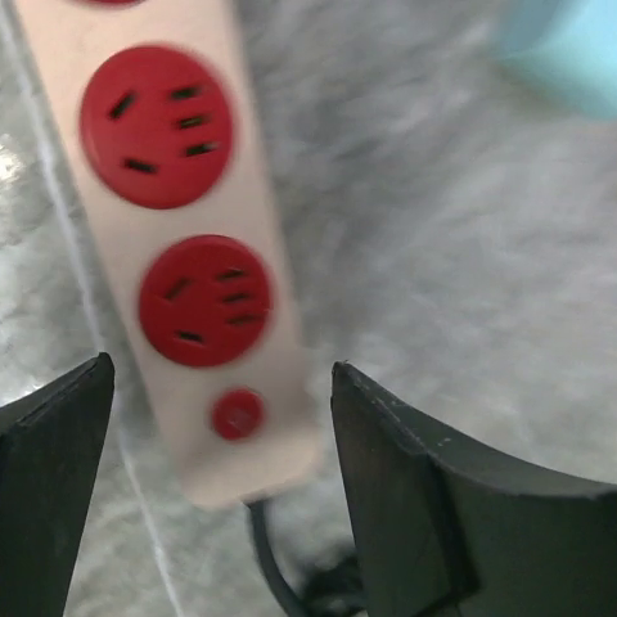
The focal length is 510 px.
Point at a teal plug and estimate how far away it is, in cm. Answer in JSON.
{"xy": [581, 50], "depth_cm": 13.7}
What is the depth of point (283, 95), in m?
0.149
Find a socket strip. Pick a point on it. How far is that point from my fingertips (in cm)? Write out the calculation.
Where the fingertips would meet: at (221, 371), depth: about 14.9 cm
Socket strip: at (72, 35), depth: about 10.8 cm
Ahead = object depth - fingertip depth = 10.8 - 14.9 = -4.1 cm
Right of the fingertips: about -3.1 cm
Down from the fingertips: about -7.8 cm
Distance = sqrt(ahead^2 + right^2 + down^2) = sqrt((-4.1)^2 + (-3.1)^2 + (-7.8)^2) = 9.3 cm
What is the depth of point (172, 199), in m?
0.122
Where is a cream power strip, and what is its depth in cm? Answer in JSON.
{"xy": [144, 77], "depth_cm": 11.2}
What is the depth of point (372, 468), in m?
0.104
